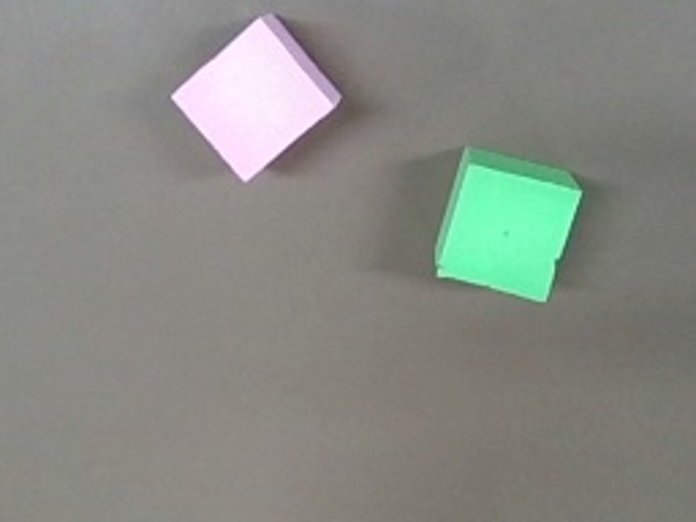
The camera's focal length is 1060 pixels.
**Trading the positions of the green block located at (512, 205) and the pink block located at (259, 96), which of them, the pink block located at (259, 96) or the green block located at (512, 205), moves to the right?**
The pink block

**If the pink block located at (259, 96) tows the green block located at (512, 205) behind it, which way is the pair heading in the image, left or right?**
Left

